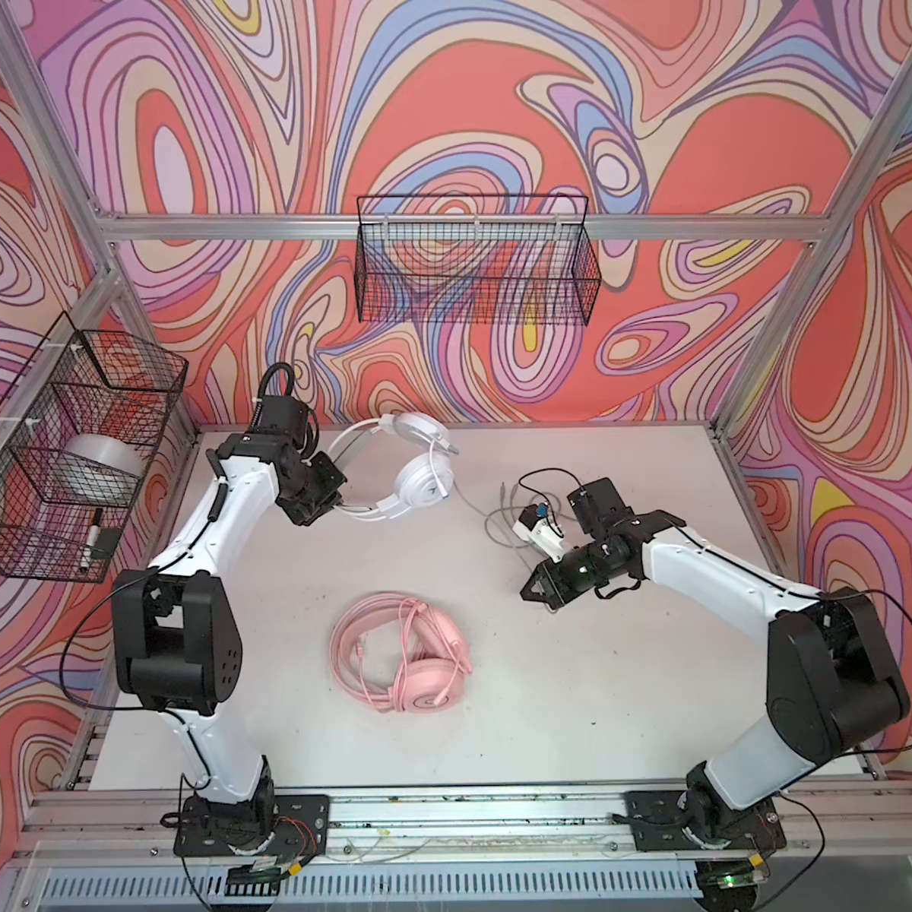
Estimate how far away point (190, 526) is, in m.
0.541
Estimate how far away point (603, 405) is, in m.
1.260
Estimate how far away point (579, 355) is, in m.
1.163
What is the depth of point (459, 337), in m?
1.125
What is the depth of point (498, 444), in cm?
127.7
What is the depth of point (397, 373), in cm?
118.2
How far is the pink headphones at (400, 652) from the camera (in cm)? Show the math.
Actual size ≈ 22.2 cm
Edge pixels: (330, 652), (469, 652)
Apparent size = 469 − 330 = 139 px
Focal length ≈ 560 px
Depth = focal length × actual size ÷ apparent size = 560 × 22.2 ÷ 139 = 89.4 cm
